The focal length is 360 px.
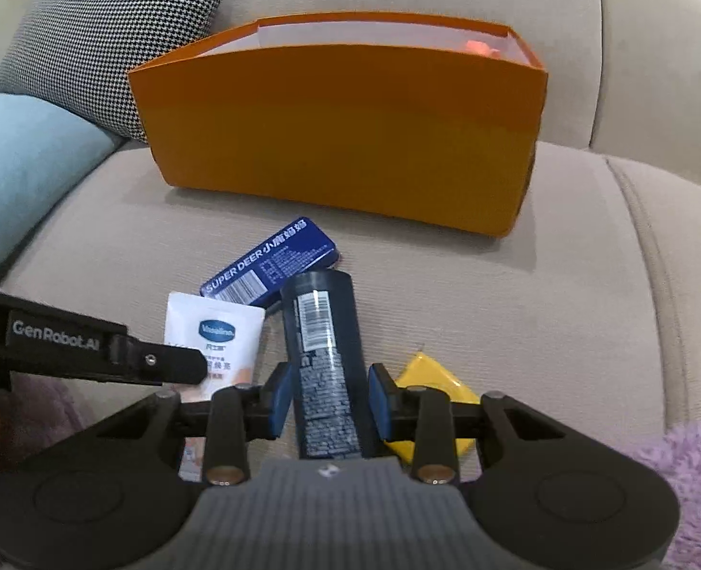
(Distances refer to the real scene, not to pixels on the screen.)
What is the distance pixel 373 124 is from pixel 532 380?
169mm

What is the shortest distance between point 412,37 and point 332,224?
221 mm

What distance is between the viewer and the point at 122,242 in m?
0.273

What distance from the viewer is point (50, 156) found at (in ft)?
0.953

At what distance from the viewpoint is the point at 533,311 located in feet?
0.633

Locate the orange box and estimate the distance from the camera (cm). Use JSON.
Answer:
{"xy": [337, 125], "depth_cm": 20.1}

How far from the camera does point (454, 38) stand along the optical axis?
27.6 centimetres

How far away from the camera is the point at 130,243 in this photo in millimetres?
270

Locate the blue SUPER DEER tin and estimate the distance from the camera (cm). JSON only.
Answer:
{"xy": [273, 262], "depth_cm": 21.8}

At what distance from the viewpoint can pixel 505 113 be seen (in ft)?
0.526

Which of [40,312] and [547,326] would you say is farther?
[547,326]

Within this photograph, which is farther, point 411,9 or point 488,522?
point 411,9

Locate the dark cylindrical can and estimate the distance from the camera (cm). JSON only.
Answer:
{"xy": [323, 346], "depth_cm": 16.6}

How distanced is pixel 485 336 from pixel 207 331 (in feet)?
0.500

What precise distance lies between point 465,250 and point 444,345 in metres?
0.070

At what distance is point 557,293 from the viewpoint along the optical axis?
0.648 feet

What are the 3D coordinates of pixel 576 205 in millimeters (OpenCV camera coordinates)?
(182, -65, 241)

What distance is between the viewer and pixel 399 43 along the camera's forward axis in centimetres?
29.9

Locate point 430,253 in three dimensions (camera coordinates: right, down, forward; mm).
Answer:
(52, -20, 226)

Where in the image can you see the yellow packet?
(433, 380)

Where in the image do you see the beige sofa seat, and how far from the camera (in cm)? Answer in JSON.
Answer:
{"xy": [553, 298], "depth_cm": 19.6}

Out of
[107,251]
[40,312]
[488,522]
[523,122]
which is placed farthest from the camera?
[107,251]
